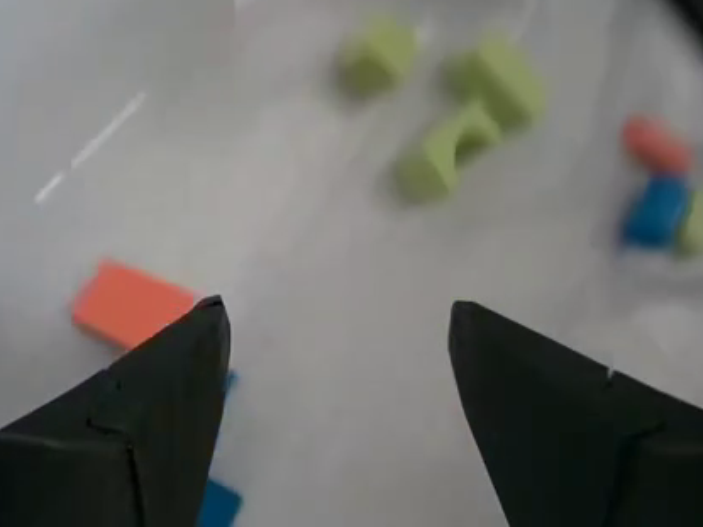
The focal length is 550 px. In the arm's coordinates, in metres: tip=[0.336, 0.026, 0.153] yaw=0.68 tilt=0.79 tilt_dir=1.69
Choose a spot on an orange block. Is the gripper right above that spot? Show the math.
Orange block: at (127, 304)
Where the gripper would land: (152, 360)
Offset right in the picture ≈ -0.018 m
Offset up in the picture ≈ 0.019 m
Picture right, in the arm's axes = (cos(yaw), sin(yaw)) = (cos(0.68), sin(0.68)) = (0.778, 0.629)
Picture up, in the arm's axes = (-sin(yaw), cos(yaw)) = (-0.629, 0.778)
Move = offset right × picture right + offset up × picture up = -0.018 × (0.778, 0.629) + 0.019 × (-0.629, 0.778) = (-0.026, 0.003) m
New position = tip + move = (0.336, 0.026) + (-0.026, 0.003) = (0.310, 0.029) m
Distance to move = √((-0.026)² + 0.003²) = 0.026 m
Lined up (within 0.02 m)? 0.026 ≥ 0.02, so no
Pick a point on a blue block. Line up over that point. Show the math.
Blue block: at (651, 227)
Where the gripper would land: (152, 360)
Offset right in the picture ≈ 0.344 m
Offset up in the picture ≈ 0.100 m
Picture right, in the arm's axes = (cos(yaw), sin(yaw)) = (cos(0.68), sin(0.68)) = (0.778, 0.629)
Picture up, in the arm's axes = (-sin(yaw), cos(yaw)) = (-0.629, 0.778)
Move = offset right × picture right + offset up × picture up = 0.344 × (0.778, 0.629) + 0.100 × (-0.629, 0.778) = (0.205, 0.294) m
New position = tip + move = (0.336, 0.026) + (0.205, 0.294) = (0.541, 0.320) m
Distance to move = √(0.205² + 0.294²) = 0.358 m
Already lined up (within 0.02 m)? 0.358 ≥ 0.02, so no
